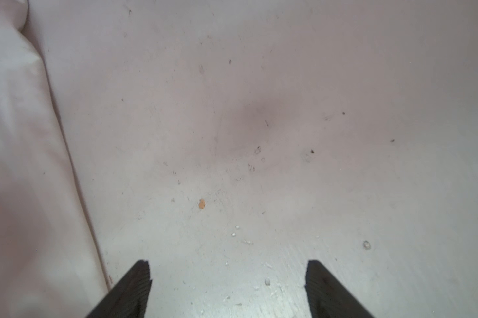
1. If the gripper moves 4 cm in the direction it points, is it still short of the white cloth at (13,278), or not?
yes
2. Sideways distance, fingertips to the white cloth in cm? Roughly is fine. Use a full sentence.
Seen from the wrist camera, the white cloth is offset from the fingertips by 21 cm left.
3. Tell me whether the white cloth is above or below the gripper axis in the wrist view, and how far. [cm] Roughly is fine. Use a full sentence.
In the eye-in-hand camera, the up/down gap between the gripper's aim and the white cloth is 12 cm down.
